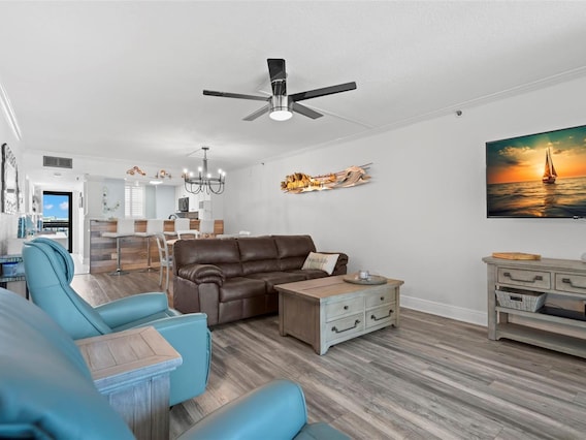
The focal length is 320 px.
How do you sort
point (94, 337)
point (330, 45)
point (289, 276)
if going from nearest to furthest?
1. point (94, 337)
2. point (330, 45)
3. point (289, 276)

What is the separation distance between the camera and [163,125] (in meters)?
4.65

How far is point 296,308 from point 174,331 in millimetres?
1554

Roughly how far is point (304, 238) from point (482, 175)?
8.86ft

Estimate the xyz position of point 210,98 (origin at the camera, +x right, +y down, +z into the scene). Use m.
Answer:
(-0.96, -1.41, 3.68)

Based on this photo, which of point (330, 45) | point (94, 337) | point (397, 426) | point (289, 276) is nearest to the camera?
point (94, 337)

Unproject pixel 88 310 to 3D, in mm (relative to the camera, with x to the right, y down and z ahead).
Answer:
(-1121, 494, 1722)

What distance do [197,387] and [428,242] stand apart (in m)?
3.41

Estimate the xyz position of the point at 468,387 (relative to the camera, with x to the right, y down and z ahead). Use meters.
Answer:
(1.28, 1.22, 2.33)

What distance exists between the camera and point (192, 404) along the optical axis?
2110 millimetres

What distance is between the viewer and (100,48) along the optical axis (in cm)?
262

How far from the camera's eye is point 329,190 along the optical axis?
5.73 meters

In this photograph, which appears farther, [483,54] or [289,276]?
[289,276]

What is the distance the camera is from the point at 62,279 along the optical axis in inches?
63.1

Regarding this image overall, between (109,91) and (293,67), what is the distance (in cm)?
208

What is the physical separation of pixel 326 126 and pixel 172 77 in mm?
2379

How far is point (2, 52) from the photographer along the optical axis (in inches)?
106

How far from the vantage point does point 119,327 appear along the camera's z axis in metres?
2.20

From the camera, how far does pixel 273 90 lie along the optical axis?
2.94 metres

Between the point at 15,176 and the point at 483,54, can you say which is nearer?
the point at 483,54

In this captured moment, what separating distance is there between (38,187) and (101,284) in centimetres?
691

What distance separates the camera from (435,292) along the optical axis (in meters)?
4.17

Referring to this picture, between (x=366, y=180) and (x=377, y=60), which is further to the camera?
(x=366, y=180)
